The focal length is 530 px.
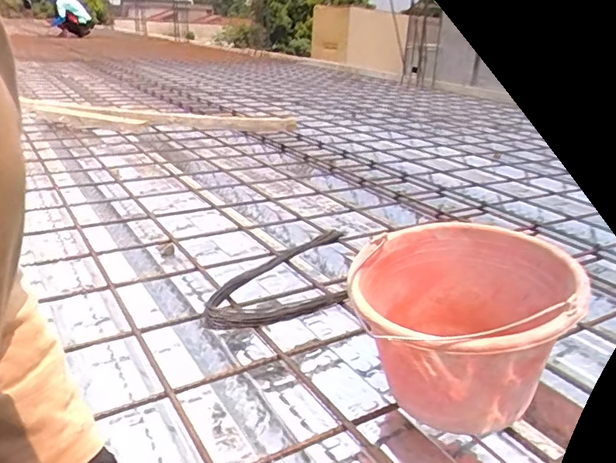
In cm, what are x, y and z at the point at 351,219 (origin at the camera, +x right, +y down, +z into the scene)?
(10.9, -3.1, 133.8)

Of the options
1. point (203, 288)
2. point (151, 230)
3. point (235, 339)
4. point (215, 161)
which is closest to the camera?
point (235, 339)

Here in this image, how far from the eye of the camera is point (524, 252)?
0.628 m

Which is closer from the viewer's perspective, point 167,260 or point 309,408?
point 309,408

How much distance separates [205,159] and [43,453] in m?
1.714

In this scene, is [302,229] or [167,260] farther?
[302,229]

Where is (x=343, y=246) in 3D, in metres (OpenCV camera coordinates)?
(0.074, 0.032, 1.106)

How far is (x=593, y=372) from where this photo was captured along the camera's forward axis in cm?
74.7

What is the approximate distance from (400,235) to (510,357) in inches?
8.41

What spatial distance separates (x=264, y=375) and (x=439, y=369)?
0.924 ft

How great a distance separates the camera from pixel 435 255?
669mm

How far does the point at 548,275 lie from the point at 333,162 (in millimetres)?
1220

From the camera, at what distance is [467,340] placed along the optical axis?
458mm

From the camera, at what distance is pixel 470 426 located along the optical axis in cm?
54.3

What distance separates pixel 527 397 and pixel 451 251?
0.195 meters

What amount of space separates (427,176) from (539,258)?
3.631ft

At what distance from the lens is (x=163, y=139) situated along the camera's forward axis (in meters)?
2.346

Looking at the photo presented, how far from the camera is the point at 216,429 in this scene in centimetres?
68.9

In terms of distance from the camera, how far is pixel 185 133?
2345 millimetres

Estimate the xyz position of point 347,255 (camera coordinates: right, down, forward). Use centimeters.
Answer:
(8.3, 5.0, 111.3)

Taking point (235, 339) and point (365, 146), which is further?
point (365, 146)

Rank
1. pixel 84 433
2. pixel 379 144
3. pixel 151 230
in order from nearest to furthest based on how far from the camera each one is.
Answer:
pixel 84 433 → pixel 151 230 → pixel 379 144

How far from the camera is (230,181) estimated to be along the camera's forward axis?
161.8 cm
